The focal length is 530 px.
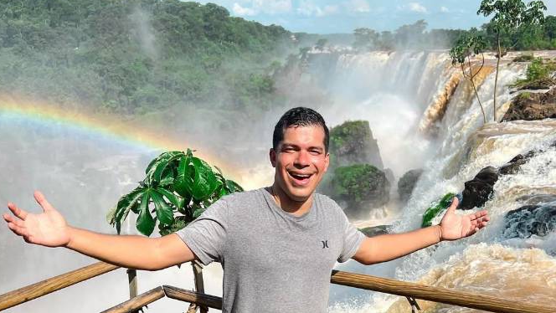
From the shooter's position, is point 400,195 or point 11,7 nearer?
point 400,195

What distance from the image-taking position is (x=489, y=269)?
19.2ft

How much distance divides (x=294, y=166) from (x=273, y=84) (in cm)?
4097

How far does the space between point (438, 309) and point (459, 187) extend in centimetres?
604

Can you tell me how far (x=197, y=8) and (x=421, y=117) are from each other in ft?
150

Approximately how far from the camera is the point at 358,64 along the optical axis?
31009 millimetres

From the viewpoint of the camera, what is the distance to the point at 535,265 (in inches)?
227

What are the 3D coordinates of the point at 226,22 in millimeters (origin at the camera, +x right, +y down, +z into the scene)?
(-5827, -15199, 59910)

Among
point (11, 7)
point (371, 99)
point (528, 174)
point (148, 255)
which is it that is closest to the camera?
point (148, 255)

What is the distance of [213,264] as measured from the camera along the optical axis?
47.1ft

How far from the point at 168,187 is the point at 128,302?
0.57m

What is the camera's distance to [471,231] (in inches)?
76.2

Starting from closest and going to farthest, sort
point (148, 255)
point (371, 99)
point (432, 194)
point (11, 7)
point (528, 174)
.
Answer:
point (148, 255) < point (528, 174) < point (432, 194) < point (371, 99) < point (11, 7)

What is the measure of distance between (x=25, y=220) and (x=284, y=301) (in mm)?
730

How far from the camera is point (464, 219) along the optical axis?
1.93 m

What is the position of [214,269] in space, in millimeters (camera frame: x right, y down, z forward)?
(-1763, 3139, 14742)

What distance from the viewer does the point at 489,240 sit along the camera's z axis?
284 inches

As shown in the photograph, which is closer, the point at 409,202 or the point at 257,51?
the point at 409,202

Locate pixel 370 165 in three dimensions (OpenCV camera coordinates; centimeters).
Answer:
(327, 31, 1878)

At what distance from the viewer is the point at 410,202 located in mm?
13328

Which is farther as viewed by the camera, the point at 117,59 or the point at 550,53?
the point at 117,59

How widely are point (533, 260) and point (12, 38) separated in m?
48.9

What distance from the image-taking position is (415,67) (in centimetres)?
2289
